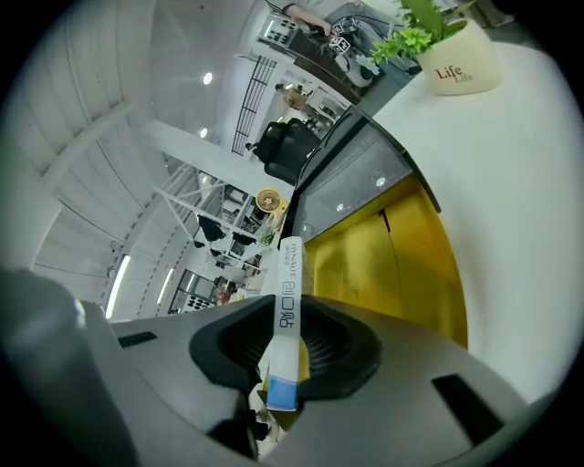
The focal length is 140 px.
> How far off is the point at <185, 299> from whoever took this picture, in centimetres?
It's about 478.4 cm away.
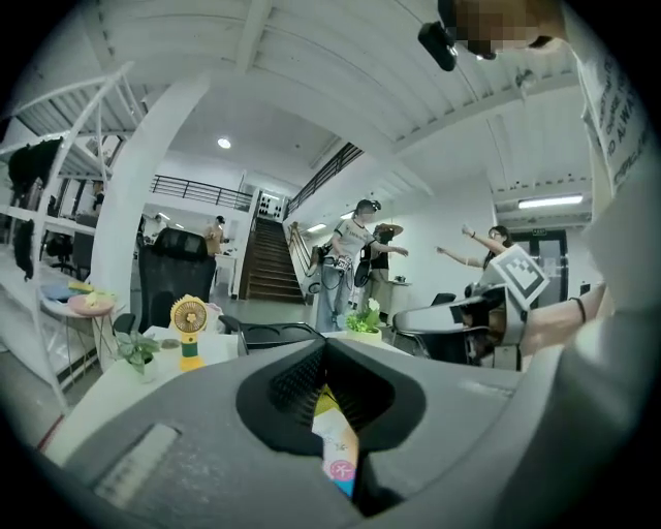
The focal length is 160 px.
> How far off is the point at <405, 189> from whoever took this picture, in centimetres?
It's about 280.8 cm away.
